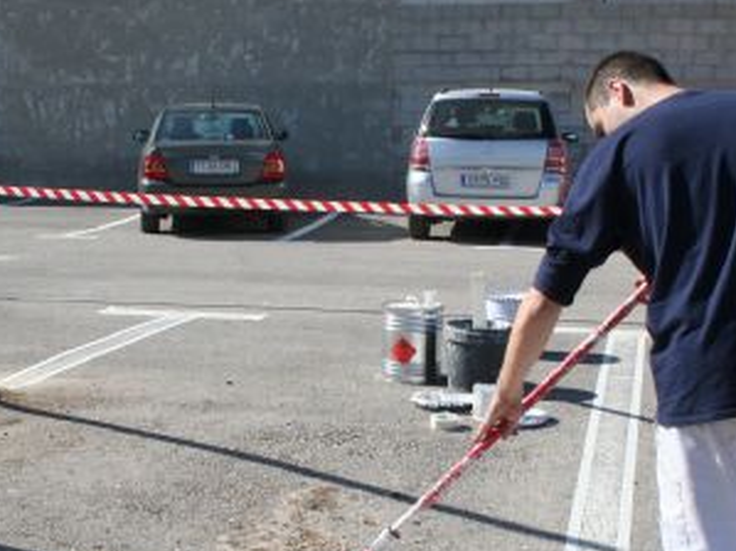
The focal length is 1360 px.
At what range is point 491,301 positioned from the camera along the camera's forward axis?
8.17 meters

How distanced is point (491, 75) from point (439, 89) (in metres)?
0.83

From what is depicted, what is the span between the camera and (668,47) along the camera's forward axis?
2090 cm

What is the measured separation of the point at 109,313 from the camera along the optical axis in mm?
10341

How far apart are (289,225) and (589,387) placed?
1006cm

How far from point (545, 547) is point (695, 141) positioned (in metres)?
2.35

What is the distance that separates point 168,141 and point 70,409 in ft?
30.7

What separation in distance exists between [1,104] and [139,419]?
1723cm

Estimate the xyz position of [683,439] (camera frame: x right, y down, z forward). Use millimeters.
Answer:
(728, 380, 3174)

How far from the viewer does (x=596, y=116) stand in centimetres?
346

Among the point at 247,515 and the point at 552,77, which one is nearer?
the point at 247,515

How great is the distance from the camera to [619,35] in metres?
20.9

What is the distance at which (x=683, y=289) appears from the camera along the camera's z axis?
3.16m

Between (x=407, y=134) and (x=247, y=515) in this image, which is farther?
(x=407, y=134)

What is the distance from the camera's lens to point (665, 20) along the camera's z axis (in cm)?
2083

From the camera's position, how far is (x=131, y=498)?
5.58m

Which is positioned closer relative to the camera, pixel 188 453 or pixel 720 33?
pixel 188 453

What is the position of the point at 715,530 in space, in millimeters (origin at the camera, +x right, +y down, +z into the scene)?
(793, 584, 3131)

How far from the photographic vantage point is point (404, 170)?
21.8m

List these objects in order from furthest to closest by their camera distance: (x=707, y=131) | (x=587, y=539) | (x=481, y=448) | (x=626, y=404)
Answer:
(x=626, y=404)
(x=587, y=539)
(x=481, y=448)
(x=707, y=131)

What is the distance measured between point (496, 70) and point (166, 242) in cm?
766

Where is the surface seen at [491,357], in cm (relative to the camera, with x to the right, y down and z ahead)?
(66, 45, 738)

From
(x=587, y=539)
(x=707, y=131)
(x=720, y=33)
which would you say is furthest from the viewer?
(x=720, y=33)
